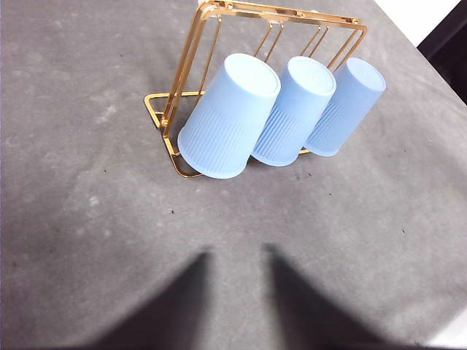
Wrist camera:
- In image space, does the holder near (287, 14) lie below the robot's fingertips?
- no
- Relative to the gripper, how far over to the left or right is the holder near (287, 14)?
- 1.9 in to the right
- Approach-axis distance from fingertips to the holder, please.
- about 10.3 in
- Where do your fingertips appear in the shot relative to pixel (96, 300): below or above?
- above
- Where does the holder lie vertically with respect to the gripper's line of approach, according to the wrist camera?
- 4.2 in up
